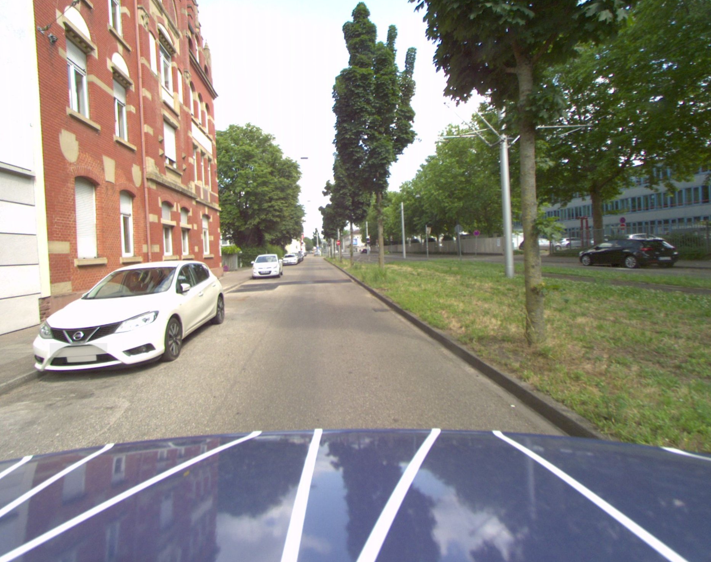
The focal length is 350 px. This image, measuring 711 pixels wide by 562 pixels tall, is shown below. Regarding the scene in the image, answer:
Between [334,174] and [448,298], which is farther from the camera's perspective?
[334,174]

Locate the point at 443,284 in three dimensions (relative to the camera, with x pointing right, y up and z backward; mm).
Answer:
(3217, -110, -13622)

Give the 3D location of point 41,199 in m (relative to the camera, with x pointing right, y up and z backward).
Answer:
(-7.61, 1.94, -7.50)

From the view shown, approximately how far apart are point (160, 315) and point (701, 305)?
10.3 meters

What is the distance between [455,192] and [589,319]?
115 ft

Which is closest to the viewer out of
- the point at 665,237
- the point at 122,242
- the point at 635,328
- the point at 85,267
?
the point at 635,328

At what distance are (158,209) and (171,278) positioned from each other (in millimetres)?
9265

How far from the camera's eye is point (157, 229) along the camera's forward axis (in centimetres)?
1318

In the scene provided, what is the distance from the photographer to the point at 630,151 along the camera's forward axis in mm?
25047

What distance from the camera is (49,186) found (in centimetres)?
772

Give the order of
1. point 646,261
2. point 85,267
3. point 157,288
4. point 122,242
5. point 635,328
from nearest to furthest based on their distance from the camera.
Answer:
point 635,328, point 157,288, point 85,267, point 122,242, point 646,261

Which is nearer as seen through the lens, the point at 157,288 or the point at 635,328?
the point at 635,328

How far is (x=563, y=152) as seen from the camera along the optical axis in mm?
24072

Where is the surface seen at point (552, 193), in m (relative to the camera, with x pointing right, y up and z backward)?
(15.98, 7.29, -30.23)

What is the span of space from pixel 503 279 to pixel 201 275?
11.0 metres

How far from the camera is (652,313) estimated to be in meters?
7.63

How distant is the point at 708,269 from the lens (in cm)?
1659

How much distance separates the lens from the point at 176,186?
15.2 m

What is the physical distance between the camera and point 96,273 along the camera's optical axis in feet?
31.6

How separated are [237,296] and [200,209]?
8.32 m

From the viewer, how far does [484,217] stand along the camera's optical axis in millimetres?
40625

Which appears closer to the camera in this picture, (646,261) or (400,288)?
(400,288)

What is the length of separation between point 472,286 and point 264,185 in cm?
3054
